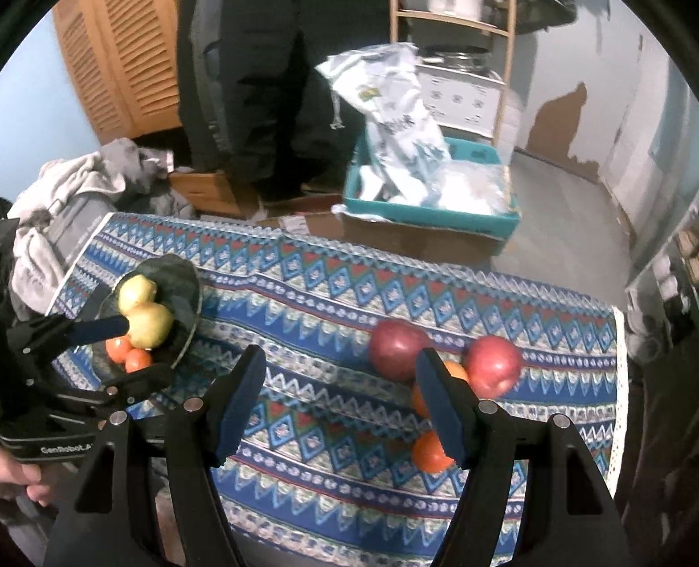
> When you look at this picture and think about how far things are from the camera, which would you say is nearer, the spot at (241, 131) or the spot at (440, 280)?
the spot at (440, 280)
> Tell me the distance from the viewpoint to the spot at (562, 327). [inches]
approximately 12.1 inches
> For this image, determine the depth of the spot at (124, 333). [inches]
approximately 6.7 inches
